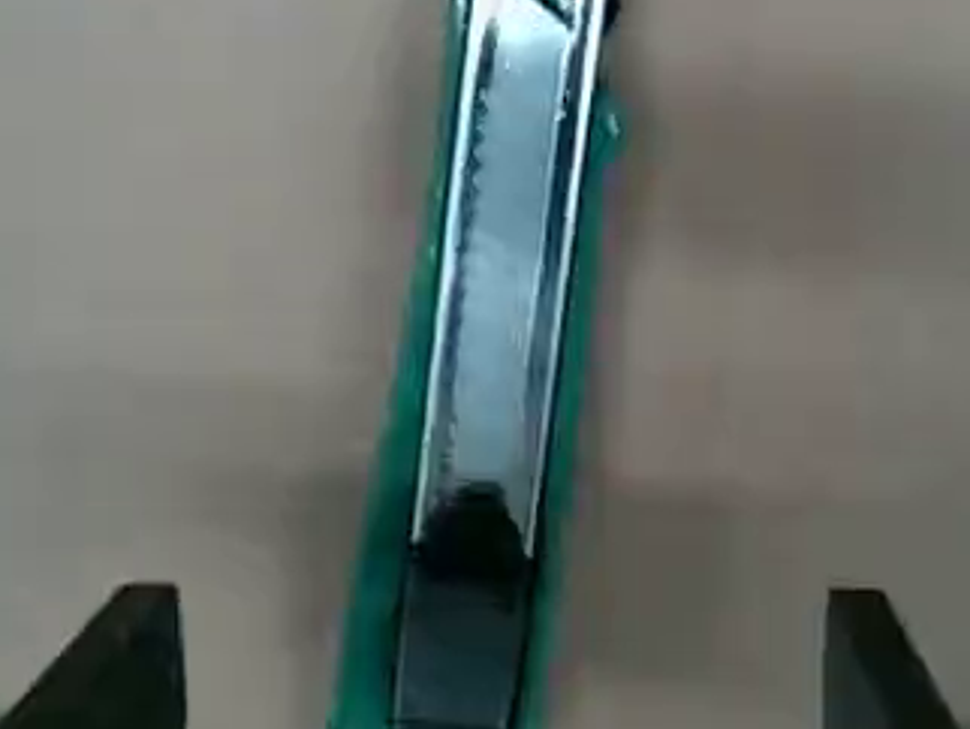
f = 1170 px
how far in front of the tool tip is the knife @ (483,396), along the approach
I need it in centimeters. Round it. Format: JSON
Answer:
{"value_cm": 4}
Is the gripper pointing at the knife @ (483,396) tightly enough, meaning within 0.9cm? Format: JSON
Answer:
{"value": false}
